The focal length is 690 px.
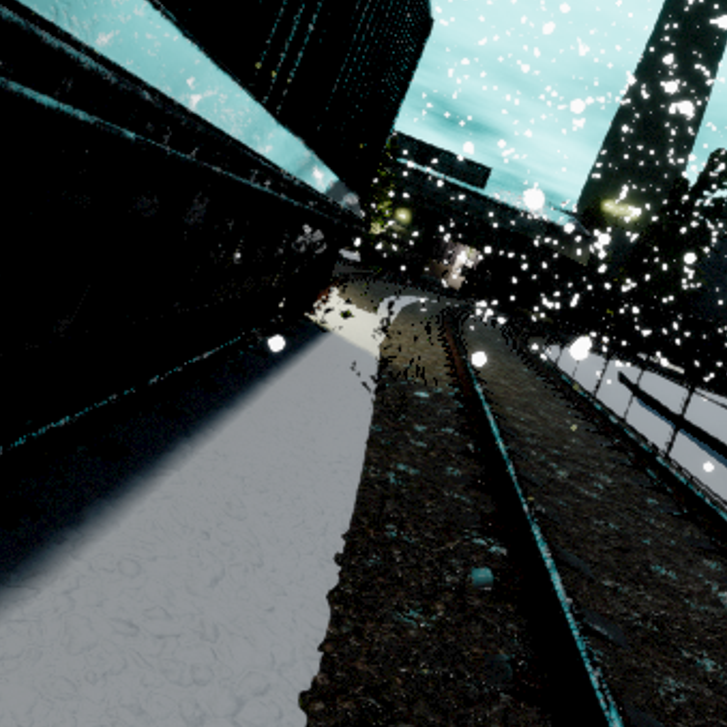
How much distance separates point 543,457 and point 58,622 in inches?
198

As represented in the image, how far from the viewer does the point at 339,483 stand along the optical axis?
411cm

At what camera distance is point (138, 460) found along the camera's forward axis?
10.6 ft

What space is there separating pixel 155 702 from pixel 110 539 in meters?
0.69

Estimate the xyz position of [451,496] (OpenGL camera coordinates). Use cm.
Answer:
(58, -79, -442)

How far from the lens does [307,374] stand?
20.0 feet

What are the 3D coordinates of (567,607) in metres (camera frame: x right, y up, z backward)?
(0.84, -0.96, -2.89)

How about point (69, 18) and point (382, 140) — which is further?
point (382, 140)

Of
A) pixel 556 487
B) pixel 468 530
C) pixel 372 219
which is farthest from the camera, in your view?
pixel 372 219

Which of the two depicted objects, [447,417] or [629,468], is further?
[629,468]

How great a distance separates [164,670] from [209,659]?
0.17m

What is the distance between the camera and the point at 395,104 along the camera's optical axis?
8.05 meters

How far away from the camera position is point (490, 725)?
2384 millimetres

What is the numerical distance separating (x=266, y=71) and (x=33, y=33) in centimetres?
207

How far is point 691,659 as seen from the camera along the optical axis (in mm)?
3432

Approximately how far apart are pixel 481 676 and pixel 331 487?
1.53 m

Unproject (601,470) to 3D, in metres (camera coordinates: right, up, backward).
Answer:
(2.39, -1.02, -6.85)

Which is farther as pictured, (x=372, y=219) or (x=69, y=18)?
(x=372, y=219)

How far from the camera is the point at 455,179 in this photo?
180ft

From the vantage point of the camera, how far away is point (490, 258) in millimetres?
37844

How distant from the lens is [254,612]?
2627 mm

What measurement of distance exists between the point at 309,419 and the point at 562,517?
6.18ft

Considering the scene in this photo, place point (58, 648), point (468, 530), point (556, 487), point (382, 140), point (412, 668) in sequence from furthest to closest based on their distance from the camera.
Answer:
1. point (382, 140)
2. point (556, 487)
3. point (468, 530)
4. point (412, 668)
5. point (58, 648)
